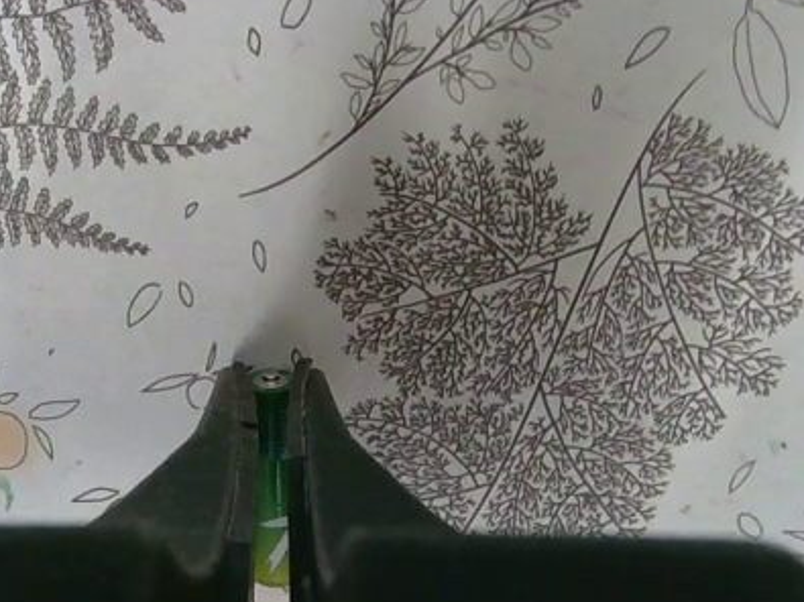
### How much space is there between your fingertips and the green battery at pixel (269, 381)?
0.005 meters.

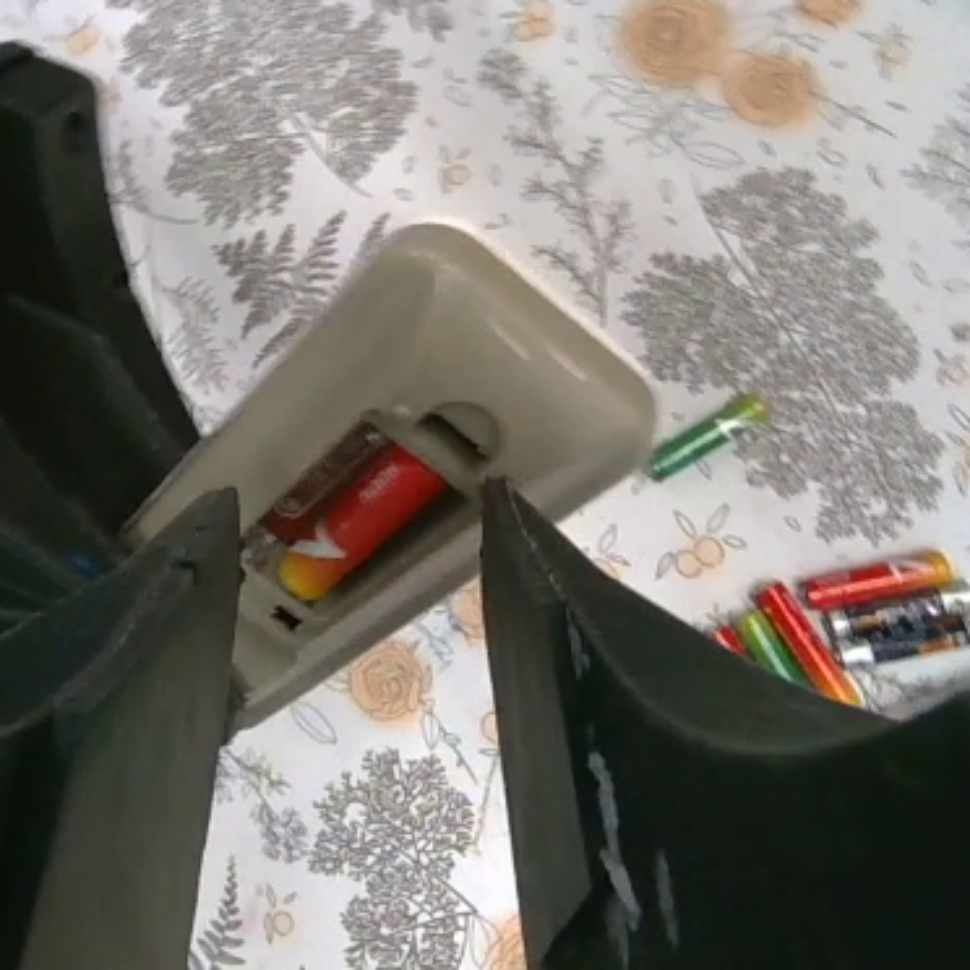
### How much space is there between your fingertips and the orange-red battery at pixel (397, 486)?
0.008 meters.

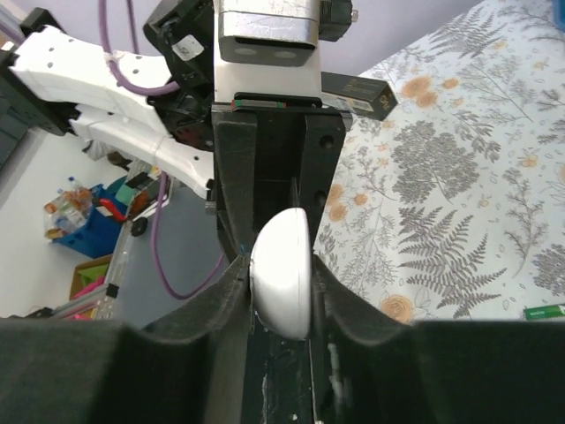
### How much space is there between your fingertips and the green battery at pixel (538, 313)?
0.281 meters.

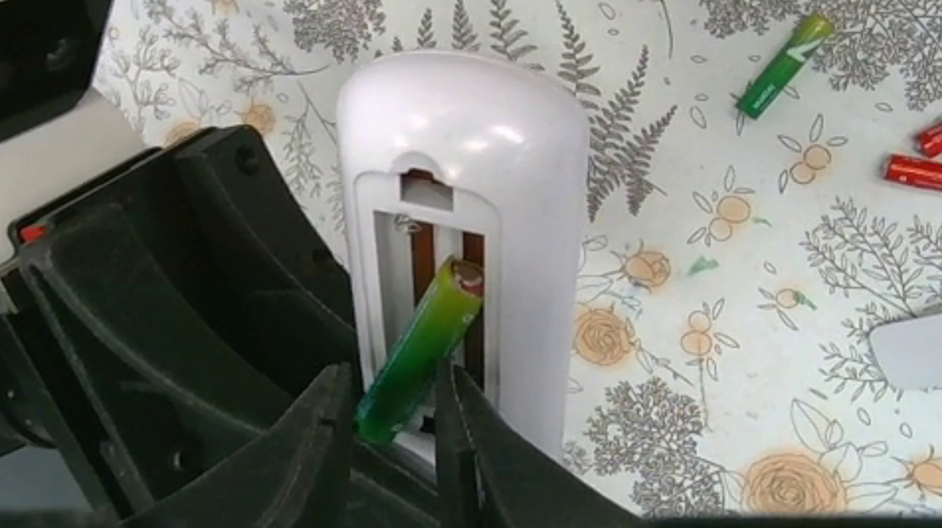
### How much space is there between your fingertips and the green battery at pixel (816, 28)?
0.240 meters.

